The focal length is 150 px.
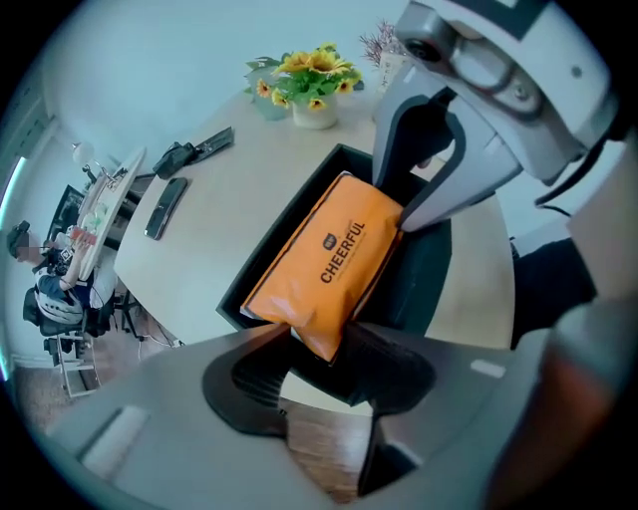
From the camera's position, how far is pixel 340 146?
144mm

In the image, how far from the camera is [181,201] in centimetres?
27.0

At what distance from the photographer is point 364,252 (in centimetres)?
10.7

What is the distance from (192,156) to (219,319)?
0.442 m

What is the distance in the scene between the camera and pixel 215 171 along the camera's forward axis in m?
0.286

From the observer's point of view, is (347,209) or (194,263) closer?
(347,209)

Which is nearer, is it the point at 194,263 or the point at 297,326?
the point at 297,326

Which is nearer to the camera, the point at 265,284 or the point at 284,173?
the point at 265,284

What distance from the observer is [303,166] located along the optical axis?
26.6cm

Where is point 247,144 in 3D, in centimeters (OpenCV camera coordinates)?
(-17.1, -26.3, 30.5)

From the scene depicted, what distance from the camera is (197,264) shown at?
0.727 feet

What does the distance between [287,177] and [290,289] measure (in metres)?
0.231

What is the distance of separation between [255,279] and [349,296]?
77 mm

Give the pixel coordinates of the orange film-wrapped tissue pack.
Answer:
(334, 262)

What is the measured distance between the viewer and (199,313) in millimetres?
196

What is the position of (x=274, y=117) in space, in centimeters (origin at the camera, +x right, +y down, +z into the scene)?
(-11.8, -37.4, 32.5)

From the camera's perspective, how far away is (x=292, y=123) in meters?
0.320

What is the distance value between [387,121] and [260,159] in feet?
0.920
